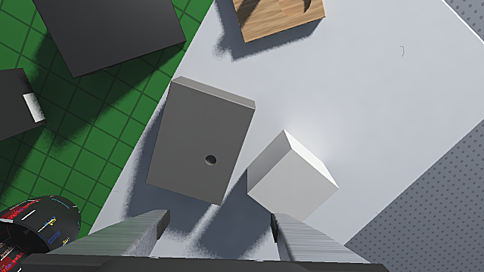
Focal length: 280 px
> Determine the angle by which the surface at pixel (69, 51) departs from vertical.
approximately 64°
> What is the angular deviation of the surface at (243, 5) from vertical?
approximately 90°
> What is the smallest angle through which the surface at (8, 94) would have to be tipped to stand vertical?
approximately 0°
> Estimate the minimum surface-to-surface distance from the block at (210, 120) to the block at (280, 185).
approximately 1.4 centimeters
